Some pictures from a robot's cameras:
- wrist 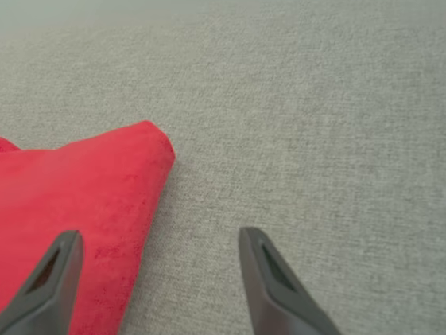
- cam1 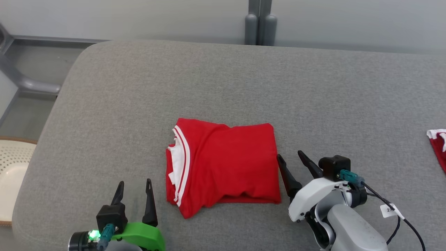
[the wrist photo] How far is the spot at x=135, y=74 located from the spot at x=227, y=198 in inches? 5.3 in
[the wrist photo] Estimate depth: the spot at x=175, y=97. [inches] 9.1 in
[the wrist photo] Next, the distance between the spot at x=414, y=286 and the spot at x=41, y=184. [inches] 5.5 in
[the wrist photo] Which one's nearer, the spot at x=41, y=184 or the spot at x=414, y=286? the spot at x=414, y=286
